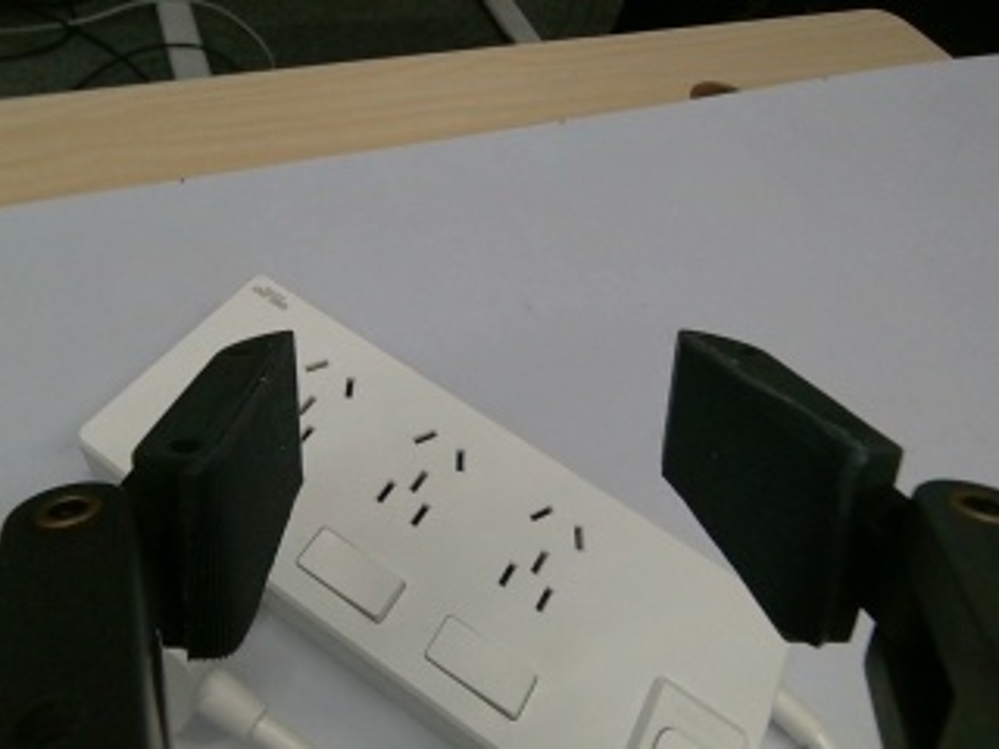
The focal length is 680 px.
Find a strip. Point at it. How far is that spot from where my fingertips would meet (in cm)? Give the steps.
Where the fingertips would meet: pixel (498, 419), depth ≈ 11.4 cm
Strip: pixel (451, 547), depth ≈ 19.9 cm
Ahead = object depth − fingertip depth = 19.9 − 11.4 = 8.5 cm
Right of the fingertips ≈ -0.7 cm
Down from the fingertips ≈ 4.3 cm
Distance = √(ahead² + right² + down²) = √(8.5² + (-0.7)² + 4.3²) = 9.6 cm
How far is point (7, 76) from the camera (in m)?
1.42
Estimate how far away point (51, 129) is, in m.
0.31
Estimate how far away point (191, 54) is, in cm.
150.2
